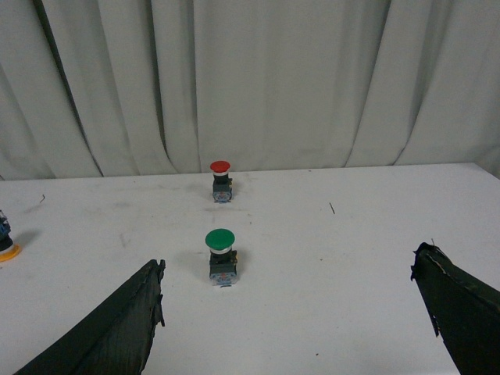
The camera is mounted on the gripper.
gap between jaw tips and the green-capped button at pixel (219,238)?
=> The gap is 302 millimeters.
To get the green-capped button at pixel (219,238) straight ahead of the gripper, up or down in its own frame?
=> Shift down.
